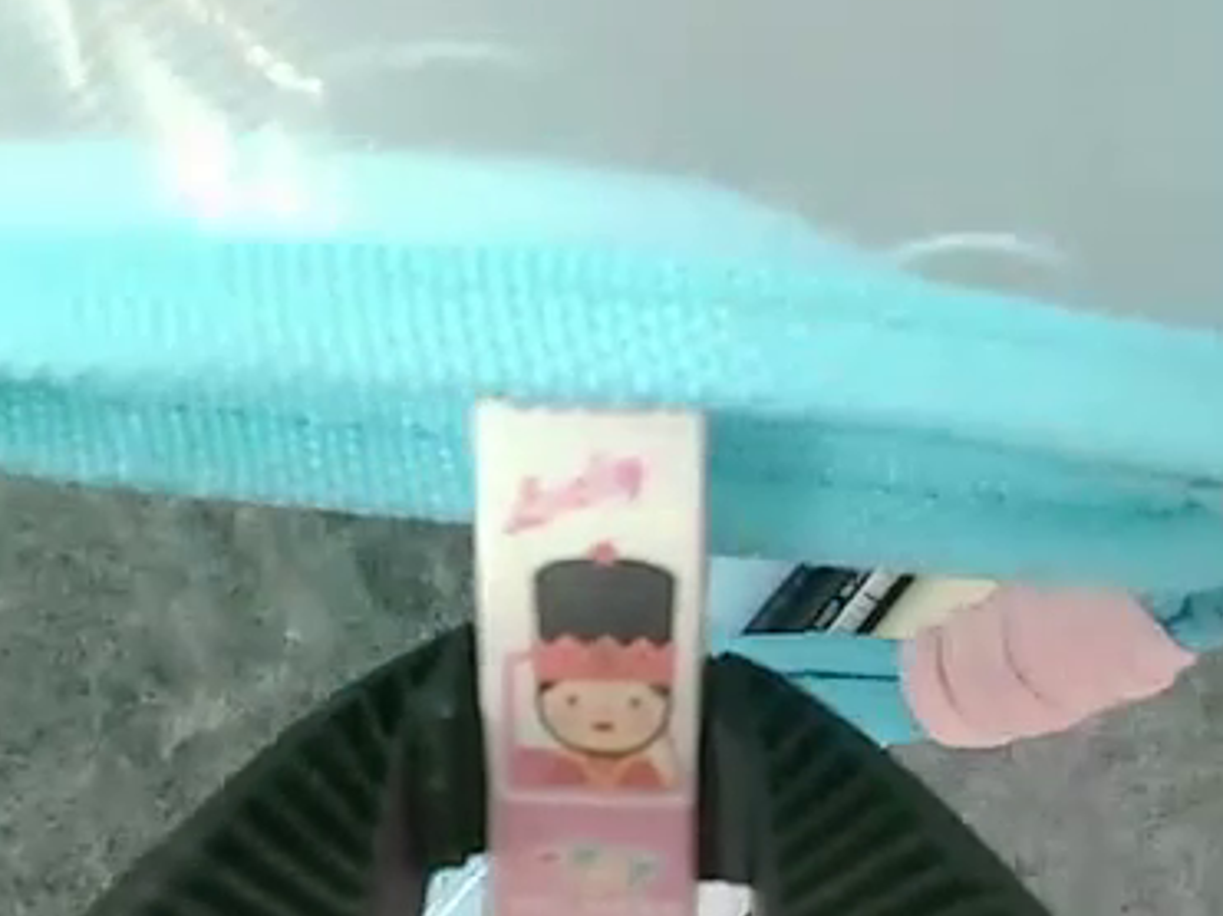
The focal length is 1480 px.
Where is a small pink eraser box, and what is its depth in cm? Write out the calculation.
Pixel: (588, 535)
Edges: (479, 698), (697, 698)
Size in pixels = 697 - 479 = 218 px
Physical size ≈ 1.7 cm
Distance from the camera = focal length * physical size / size in pixels = 1480 * 1.7 / 218 = 11.5 cm
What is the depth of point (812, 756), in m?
0.113
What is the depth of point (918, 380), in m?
0.109
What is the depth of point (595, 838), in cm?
11.7
